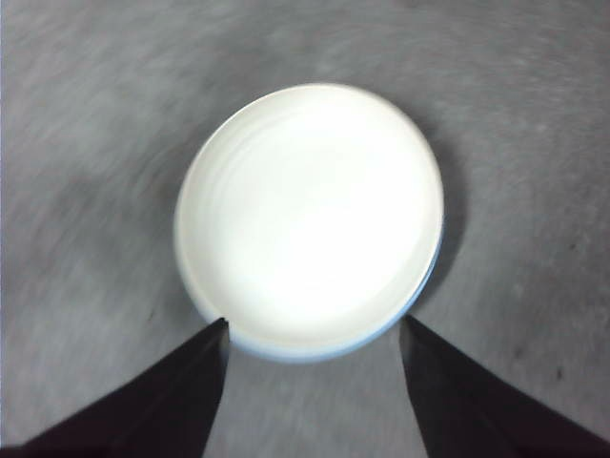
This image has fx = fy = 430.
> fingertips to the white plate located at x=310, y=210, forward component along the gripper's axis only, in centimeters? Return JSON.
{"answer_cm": 21}
